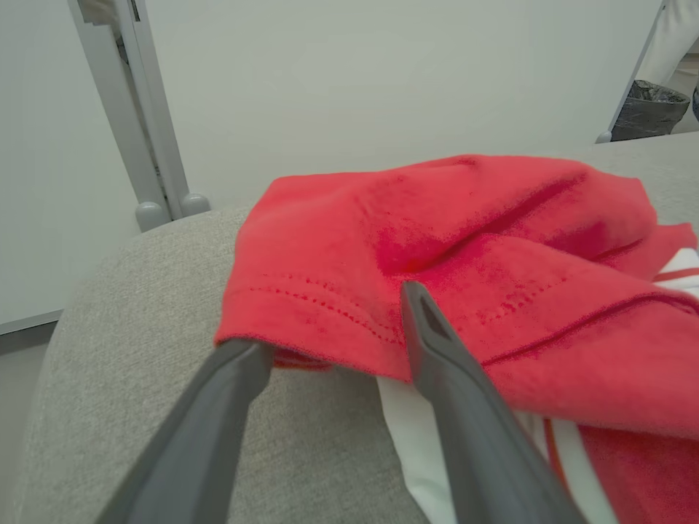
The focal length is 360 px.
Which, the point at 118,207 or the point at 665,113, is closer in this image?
the point at 118,207

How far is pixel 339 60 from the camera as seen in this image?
515mm

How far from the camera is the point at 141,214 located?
1.682 ft

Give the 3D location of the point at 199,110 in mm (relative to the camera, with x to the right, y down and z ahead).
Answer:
(-206, -208, 477)

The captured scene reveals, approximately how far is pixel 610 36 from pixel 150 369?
36.21 inches

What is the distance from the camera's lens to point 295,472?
0.130 meters

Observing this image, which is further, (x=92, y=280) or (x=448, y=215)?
(x=92, y=280)

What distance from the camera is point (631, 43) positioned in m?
0.714

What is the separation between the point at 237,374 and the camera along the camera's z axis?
0.253ft

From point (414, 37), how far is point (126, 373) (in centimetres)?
58.2

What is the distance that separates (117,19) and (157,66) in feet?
0.202

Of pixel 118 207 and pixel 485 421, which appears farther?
pixel 118 207

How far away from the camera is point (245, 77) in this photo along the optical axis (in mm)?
477

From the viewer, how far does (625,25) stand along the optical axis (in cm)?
67.9

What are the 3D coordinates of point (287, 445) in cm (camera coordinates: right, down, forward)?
(-2.4, 7.2, 13.7)

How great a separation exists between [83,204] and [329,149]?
378 mm

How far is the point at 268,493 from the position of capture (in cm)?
12.5

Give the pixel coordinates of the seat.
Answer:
(139, 306)
